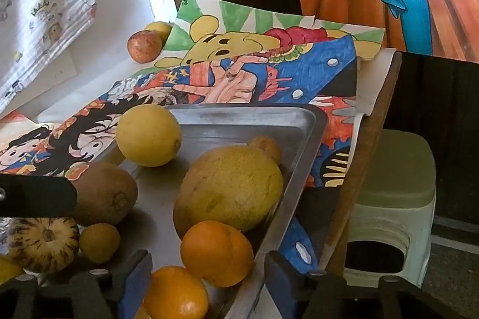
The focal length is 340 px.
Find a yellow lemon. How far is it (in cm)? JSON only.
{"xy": [148, 135], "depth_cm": 27.9}
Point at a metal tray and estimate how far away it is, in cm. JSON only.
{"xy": [241, 120], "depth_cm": 32.6}
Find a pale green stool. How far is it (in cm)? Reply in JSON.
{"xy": [393, 204], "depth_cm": 56.1}
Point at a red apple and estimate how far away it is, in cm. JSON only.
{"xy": [144, 46], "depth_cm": 56.8}
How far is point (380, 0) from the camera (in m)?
0.580
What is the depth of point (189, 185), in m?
0.196
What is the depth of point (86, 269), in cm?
22.2
